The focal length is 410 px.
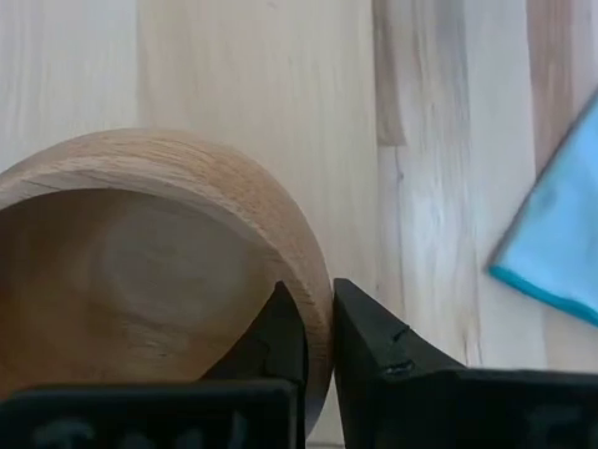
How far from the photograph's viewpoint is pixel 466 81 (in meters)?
0.316

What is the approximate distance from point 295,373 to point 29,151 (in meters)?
0.183

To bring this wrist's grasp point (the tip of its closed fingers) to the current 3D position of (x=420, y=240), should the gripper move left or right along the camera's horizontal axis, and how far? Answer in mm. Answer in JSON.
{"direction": "right", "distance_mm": 89}

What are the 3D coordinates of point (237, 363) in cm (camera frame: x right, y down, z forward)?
(-1.0, 2.2, 6.3)

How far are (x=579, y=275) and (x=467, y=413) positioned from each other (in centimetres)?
30.2

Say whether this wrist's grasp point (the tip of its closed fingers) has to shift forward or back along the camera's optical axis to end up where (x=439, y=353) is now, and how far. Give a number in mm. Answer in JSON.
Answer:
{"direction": "back", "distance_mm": 41}

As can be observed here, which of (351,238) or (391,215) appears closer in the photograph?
(351,238)

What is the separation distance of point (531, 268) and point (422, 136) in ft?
0.398

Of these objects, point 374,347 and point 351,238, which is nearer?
point 374,347

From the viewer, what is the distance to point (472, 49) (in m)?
0.317

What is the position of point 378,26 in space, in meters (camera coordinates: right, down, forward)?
(0.061, -0.155, 0.323)

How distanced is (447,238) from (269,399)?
29.5 cm

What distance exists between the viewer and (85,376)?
12.0 cm

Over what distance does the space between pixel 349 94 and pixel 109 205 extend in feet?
0.355

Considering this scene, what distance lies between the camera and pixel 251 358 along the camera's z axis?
64 mm

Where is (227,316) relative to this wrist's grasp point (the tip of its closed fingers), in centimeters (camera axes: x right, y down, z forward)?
(-2.5, 1.0, 2.0)

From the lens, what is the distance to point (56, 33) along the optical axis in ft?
0.603

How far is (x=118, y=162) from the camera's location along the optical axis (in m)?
0.076

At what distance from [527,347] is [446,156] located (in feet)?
0.493

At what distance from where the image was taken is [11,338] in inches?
4.23

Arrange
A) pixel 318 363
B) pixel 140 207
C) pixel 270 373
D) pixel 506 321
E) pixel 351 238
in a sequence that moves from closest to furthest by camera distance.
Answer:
pixel 270 373 → pixel 318 363 → pixel 140 207 → pixel 351 238 → pixel 506 321

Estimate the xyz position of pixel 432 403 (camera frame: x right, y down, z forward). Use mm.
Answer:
(16, 21, 49)

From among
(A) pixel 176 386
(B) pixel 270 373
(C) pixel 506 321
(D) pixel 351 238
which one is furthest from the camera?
(C) pixel 506 321

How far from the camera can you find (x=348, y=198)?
17.1 centimetres

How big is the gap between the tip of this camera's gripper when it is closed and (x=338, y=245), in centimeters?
6.3

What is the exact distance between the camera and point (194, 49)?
7.00 inches

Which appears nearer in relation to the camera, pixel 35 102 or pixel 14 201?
pixel 14 201
